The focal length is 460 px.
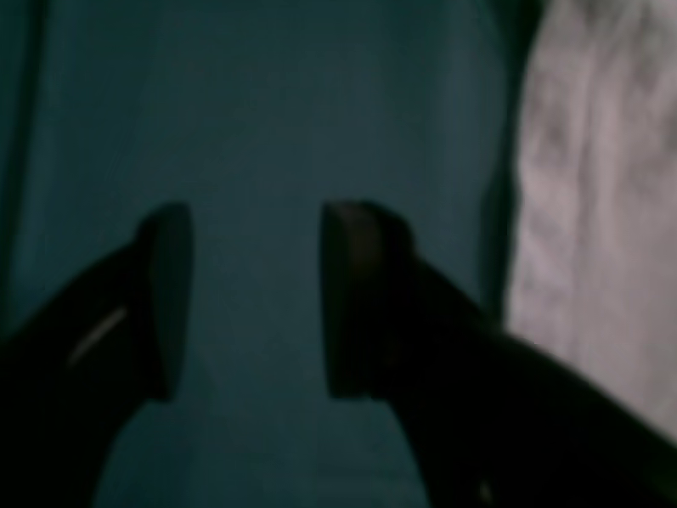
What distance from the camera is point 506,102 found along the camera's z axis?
0.206m

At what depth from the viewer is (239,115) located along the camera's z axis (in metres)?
0.168

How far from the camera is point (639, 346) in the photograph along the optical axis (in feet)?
0.714

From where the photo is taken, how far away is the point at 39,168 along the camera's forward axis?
14.5cm

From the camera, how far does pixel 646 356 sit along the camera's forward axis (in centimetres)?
21.9

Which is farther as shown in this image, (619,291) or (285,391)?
(619,291)

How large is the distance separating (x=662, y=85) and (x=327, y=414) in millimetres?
211

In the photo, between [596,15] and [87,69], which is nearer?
[87,69]

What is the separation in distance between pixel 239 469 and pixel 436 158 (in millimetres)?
139

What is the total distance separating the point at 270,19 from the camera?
176mm

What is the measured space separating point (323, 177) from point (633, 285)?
0.146 m

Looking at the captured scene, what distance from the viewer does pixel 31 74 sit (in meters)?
0.148

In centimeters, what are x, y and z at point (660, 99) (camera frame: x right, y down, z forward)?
(14.3, -6.9, 23.2)

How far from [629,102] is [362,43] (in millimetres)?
125

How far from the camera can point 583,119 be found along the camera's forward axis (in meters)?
0.217

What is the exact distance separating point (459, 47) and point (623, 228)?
0.106 metres

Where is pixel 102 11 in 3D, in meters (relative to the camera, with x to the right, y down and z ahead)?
(-0.084, -0.086, 0.156)

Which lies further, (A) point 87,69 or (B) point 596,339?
(B) point 596,339

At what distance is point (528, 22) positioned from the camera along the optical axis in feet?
0.711

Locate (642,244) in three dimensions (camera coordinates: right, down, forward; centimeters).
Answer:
(13.1, -0.4, 22.3)

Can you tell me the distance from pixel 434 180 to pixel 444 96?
0.116 feet
